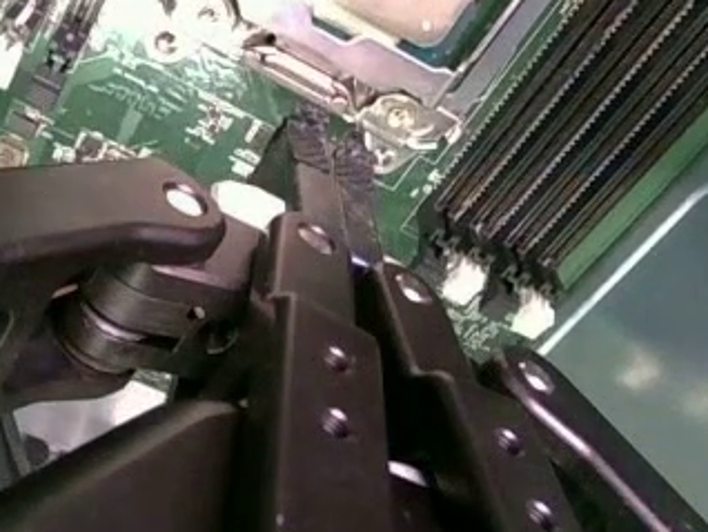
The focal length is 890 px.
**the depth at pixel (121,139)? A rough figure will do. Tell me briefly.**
The camera is 8 inches from pixel (121,139).

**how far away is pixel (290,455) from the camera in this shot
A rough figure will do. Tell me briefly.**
Its depth is about 3 inches.

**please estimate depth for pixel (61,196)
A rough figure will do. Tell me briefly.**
About 4 inches.

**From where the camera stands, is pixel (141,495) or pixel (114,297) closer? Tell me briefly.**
Pixel (141,495) is closer to the camera.

